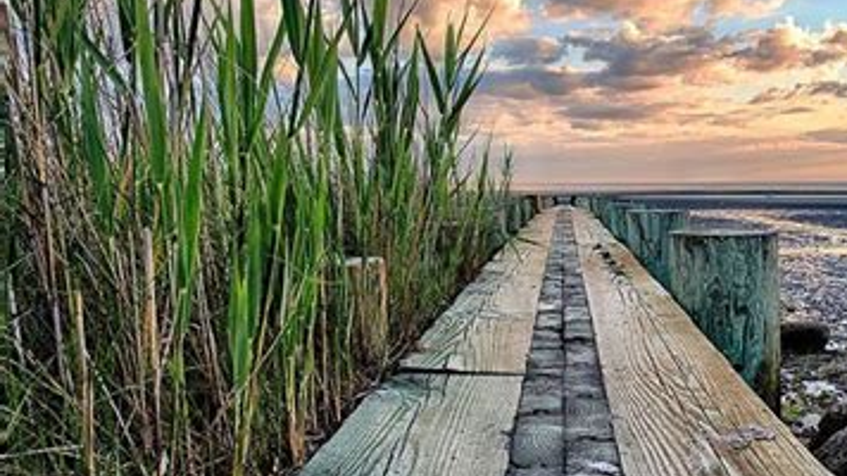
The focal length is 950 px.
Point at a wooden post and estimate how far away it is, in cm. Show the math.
Location: (733, 296)
Edges: (703, 229), (776, 408)
Apparent size = sqrt((776 - 703)**2 + (408 - 229)**2) = 193 px
True size ~ 47.0 cm
Distance = focal length * true size / apparent size = 950 * 47.0 / 193 = 231.3 cm
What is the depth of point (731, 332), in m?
2.324
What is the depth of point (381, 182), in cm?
196.5
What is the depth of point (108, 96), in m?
1.199
